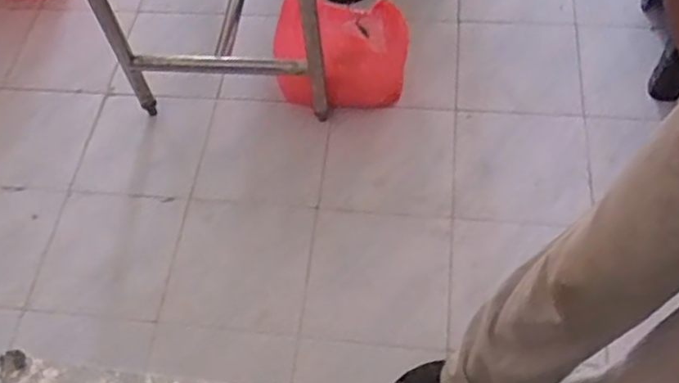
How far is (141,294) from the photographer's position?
4.774ft

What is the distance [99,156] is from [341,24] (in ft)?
2.152

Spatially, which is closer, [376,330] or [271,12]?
[376,330]

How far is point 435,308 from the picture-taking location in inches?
52.81

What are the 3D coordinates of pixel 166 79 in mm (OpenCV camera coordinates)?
(-441, -285, 1657)

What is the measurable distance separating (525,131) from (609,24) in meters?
0.433

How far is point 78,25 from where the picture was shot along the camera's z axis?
172.7 centimetres

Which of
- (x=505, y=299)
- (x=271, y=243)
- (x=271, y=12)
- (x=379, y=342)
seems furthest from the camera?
(x=271, y=12)

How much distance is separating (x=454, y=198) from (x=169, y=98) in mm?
773

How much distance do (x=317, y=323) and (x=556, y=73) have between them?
0.907m

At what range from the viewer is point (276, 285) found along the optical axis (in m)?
1.394

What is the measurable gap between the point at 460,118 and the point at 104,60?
0.942m

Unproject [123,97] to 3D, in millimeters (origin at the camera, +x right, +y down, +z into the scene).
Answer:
(-565, -245, 1695)

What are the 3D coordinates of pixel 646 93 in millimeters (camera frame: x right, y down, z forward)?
(758, -241, 1630)

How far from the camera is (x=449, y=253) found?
4.660 feet

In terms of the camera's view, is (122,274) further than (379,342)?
Yes

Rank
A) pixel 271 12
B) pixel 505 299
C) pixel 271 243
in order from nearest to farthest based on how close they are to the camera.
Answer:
1. pixel 505 299
2. pixel 271 243
3. pixel 271 12

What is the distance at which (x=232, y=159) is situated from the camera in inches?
61.04

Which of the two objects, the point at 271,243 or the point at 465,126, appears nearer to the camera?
the point at 271,243

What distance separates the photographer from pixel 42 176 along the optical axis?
157.9 centimetres

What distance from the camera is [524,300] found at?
3.099 feet

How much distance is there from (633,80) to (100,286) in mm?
1371

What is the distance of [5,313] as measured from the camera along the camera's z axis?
53.75 inches
